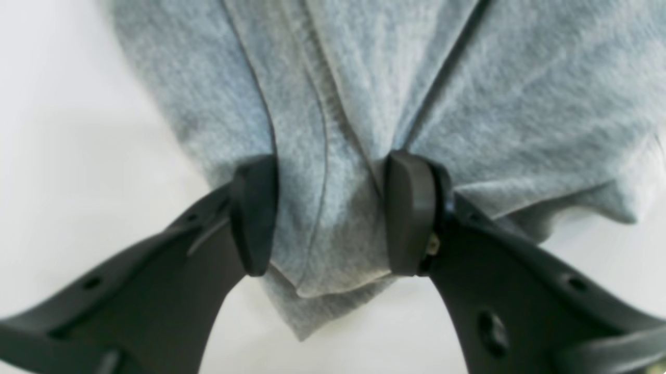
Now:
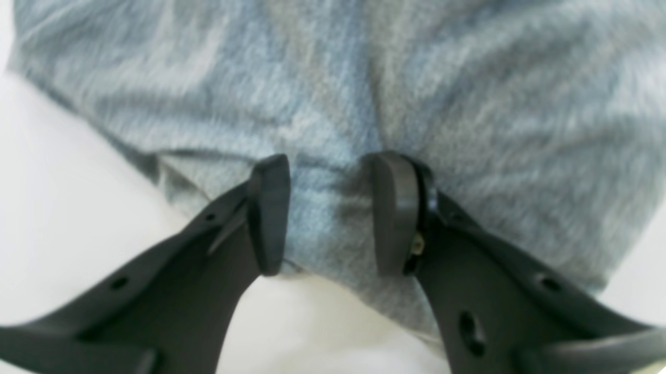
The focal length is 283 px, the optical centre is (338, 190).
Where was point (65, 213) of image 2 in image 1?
[74, 159]
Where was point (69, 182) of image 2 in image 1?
[80, 124]
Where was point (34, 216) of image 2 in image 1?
[34, 162]
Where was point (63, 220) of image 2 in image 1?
[71, 168]
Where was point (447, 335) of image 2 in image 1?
on the gripper
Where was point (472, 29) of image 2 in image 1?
out of view
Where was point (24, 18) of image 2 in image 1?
out of view
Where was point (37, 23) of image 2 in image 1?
out of view
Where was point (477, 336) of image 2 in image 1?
on the gripper
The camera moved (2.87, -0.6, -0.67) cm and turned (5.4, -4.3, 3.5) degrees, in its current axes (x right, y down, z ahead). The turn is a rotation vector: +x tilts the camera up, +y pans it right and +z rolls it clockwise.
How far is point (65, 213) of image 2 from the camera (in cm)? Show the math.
Match in image 1: (74, 159)
Lens distortion: small
With the camera's turn undone = (74, 159) rotated by (-5.4, 4.3, -3.5) degrees = (111, 201)
Disparity in x = 111 - 65 = 46 px
Pixels from centre = 111 - 338 = -227 px
Depth = (focal length * move right - pixels from centre * move ahead) / disparity = (283 * 2.87 - (-227) * (-0.67)) / 46 = (812.21 - 152.09) / 46 = 660.12 / 46 = 14.4 cm
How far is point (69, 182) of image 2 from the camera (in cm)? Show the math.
Match in image 1: (80, 124)
Lens distortion: small
With the camera's turn undone = (80, 124) rotated by (-5.4, 4.3, -3.5) degrees = (117, 169)
Disparity in x = 117 - 69 = 48 px
Pixels from centre = 117 - 338 = -221 px
Depth = (focal length * move right - pixels from centre * move ahead) / disparity = (283 * 2.87 - (-221) * (-0.67)) / 48 = (812.21 - 148.07) / 48 = 664.14 / 48 = 13.8 cm
